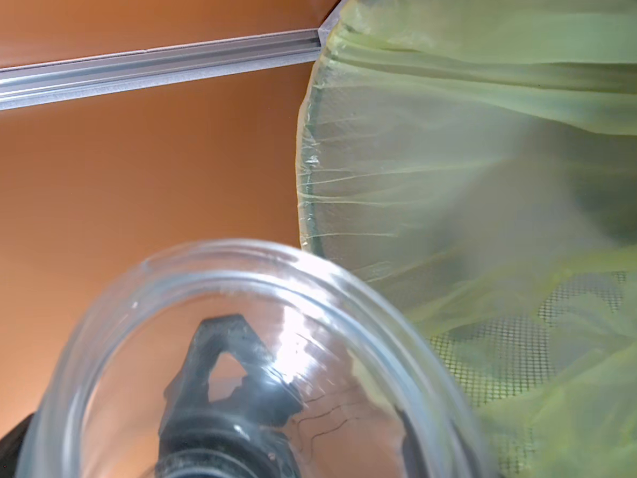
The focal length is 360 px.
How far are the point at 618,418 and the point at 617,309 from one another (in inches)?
5.46

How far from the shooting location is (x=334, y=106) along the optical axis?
0.832 ft

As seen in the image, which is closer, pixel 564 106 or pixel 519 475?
pixel 519 475

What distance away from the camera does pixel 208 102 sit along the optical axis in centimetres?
63.3

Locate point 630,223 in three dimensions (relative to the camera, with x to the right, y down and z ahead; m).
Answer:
(0.227, -0.012, 0.342)

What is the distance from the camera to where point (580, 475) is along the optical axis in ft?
0.576

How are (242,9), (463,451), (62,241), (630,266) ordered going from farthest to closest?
(242,9) → (62,241) → (630,266) → (463,451)

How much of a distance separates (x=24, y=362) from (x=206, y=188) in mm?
392

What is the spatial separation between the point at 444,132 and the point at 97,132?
1.742 ft

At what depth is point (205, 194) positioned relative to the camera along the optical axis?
623 mm

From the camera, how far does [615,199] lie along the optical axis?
34.1 cm

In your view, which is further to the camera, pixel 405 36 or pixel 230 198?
pixel 230 198

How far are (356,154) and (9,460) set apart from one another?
25.3 centimetres

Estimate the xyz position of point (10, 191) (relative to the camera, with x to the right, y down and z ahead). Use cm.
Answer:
(-48.2, -7.0, 46.9)

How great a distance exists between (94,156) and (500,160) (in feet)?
1.822

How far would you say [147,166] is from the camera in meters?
0.575

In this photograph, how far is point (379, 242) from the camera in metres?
0.302

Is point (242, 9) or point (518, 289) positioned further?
point (242, 9)

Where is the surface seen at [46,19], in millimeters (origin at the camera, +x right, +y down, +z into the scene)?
(-357, -273, 399)

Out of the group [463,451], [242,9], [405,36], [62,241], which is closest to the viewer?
[463,451]

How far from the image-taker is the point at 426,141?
0.284m

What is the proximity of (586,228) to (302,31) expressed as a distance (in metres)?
0.559

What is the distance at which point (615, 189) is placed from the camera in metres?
0.338
